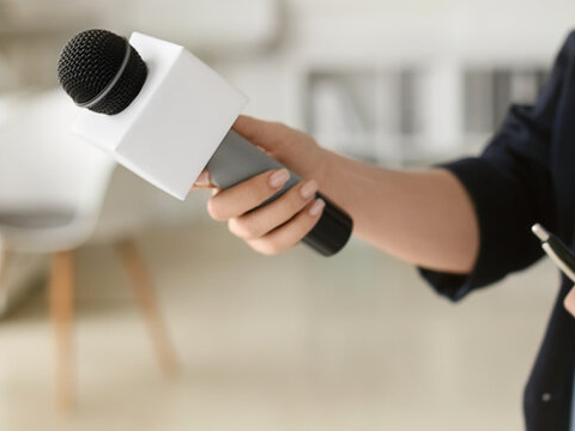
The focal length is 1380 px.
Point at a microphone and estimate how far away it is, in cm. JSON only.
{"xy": [171, 119], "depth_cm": 84.4}
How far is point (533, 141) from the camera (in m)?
1.25
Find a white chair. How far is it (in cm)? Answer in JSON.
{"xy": [53, 220], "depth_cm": 295.6}
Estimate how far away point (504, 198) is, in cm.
123.6
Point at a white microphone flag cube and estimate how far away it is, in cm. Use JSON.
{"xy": [167, 117], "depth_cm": 84.2}
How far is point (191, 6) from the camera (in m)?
4.40
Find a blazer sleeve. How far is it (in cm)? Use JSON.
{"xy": [512, 186], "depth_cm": 124.7}
